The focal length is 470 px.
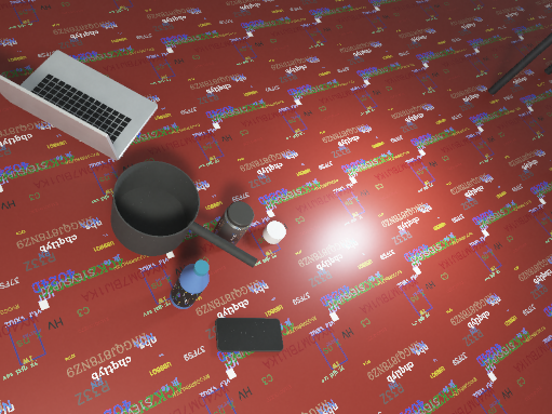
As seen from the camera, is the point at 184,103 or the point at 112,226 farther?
the point at 184,103

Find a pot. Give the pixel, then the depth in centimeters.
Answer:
[160, 211], 114.4 centimeters

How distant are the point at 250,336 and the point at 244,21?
1.087m

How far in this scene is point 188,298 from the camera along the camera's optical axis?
0.988 m

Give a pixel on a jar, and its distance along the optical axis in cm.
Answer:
[234, 222], 106.3 cm

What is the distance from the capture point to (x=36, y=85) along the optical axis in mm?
1170

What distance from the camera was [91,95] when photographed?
1.222 meters

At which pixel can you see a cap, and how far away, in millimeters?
(273, 232), 1208 millimeters

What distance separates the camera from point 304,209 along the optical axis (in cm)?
132.1

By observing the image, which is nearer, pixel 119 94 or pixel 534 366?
pixel 119 94

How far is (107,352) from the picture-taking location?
94.1cm

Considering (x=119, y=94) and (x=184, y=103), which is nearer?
(x=119, y=94)

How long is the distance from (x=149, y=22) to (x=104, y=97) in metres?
0.371

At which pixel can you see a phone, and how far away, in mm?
(248, 334), 1077 mm

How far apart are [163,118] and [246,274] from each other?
50.2 centimetres

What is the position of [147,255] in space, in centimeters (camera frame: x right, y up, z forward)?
(-30.7, -11.6, 107.7)

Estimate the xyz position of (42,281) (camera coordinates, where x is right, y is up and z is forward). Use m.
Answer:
(-0.511, -0.164, 0.955)

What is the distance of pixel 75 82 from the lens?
122.2cm

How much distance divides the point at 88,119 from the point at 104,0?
0.496m

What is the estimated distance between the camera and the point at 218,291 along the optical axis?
1107mm

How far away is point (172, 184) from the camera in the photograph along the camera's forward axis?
3.755 ft
